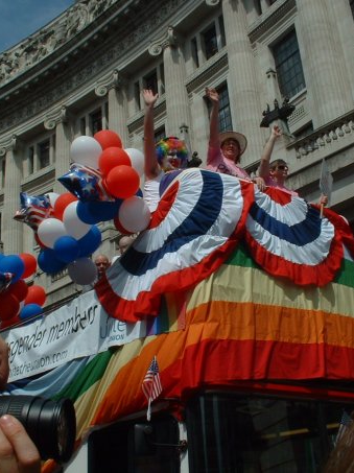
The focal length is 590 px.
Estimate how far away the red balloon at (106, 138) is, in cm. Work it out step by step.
Edge pixels: (95, 139), (121, 139)
Actual span ~ 29.3 cm
Apparent span = 121 - 95 = 26 px
Distance = focal length * actual span / apparent span = 590 * 29.3 / 26 = 664.9 cm
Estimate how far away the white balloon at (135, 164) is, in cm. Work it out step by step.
Edge pixels: (130, 147), (143, 176)
Actual span ~ 34.6 cm
Apparent span = sqrt((143 - 130)**2 + (176 - 147)**2) = 32 px
Distance = focal length * actual span / apparent span = 590 * 34.6 / 32 = 637.9 cm
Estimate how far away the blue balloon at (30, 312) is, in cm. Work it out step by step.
Edge pixels: (19, 314), (42, 308)
Actual span ~ 35.1 cm
Apparent span = sqrt((42 - 19)**2 + (314 - 308)**2) = 24 px
Distance = focal length * actual span / apparent span = 590 * 35.1 / 24 = 862.9 cm
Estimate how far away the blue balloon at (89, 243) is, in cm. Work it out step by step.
Edge pixels: (101, 232), (78, 256)
Actual span ~ 39.2 cm
Apparent span = sqrt((101 - 78)**2 + (256 - 232)**2) = 33 px
Distance = focal length * actual span / apparent span = 590 * 39.2 / 33 = 700.8 cm
